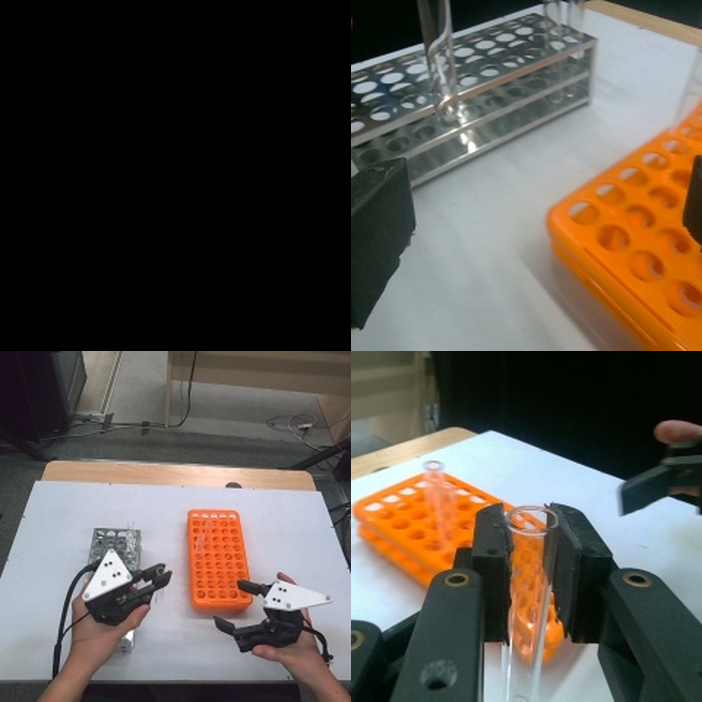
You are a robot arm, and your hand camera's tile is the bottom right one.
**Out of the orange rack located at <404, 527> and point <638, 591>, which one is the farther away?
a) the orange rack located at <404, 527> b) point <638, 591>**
a) the orange rack located at <404, 527>

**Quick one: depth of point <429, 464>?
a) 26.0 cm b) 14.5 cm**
a) 26.0 cm

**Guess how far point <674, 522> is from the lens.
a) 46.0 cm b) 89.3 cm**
a) 46.0 cm

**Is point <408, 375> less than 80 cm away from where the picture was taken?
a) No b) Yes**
a) No

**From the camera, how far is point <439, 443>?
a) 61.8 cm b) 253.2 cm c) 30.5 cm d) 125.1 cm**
a) 61.8 cm

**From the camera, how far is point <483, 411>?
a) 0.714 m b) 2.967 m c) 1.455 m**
c) 1.455 m

